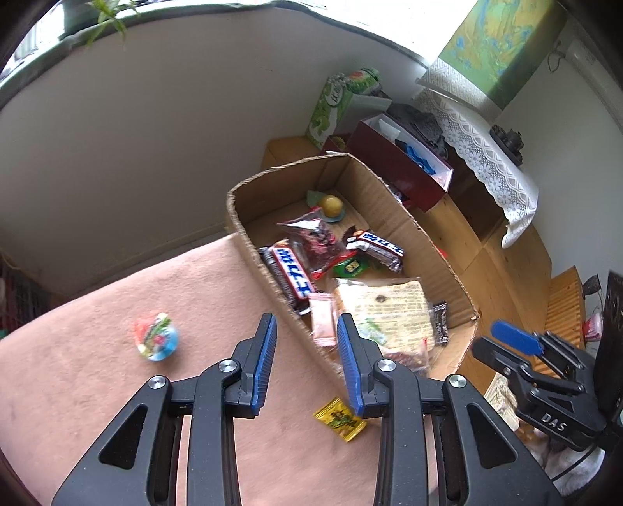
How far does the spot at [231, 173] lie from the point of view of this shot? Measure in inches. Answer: Estimated at 29.2 in.
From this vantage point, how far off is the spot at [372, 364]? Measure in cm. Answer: Looks like 8.0 cm.
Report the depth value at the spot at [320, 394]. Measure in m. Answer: That's 0.200 m.
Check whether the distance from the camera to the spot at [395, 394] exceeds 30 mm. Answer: Yes
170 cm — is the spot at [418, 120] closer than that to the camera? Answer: Yes
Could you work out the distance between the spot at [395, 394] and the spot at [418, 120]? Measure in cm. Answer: It's about 98.2 cm.
